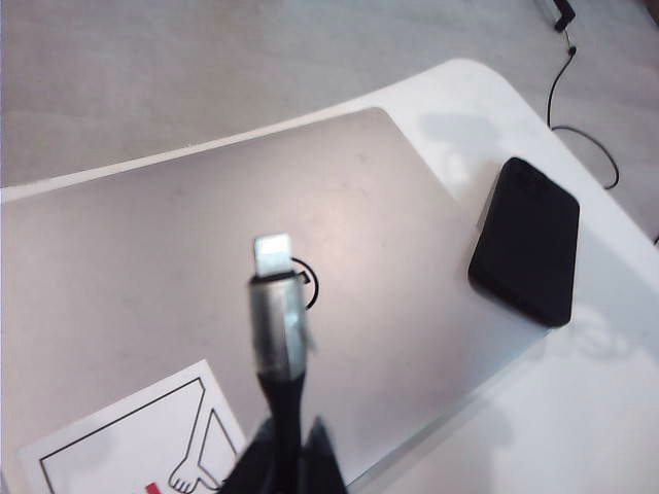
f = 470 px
The spot at (127,415) sits 23.2 centimeters from the camera.
Of the spot at (95,336) and the spot at (167,120), the one in front from the camera's view is the spot at (95,336).
Taking the spot at (354,163) as the reference, the spot at (402,115) is farther away by 7.5 centimeters.
Seen from the camera, the spot at (325,72) lies at a depth of 150.2 centimeters.
